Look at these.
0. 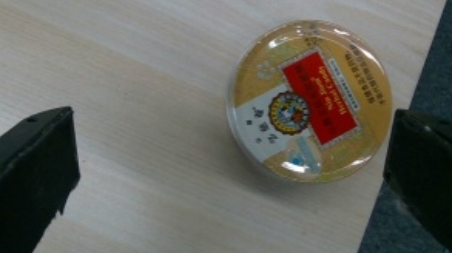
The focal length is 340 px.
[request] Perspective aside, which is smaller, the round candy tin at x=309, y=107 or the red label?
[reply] the red label
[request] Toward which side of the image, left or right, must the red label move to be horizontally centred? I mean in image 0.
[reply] left
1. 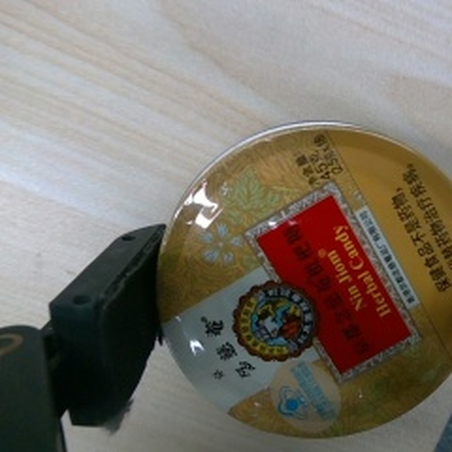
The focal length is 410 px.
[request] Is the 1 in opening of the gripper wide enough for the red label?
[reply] yes
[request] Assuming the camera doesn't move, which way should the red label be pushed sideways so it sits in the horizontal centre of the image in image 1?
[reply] left
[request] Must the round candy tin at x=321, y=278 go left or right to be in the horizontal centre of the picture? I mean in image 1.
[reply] left
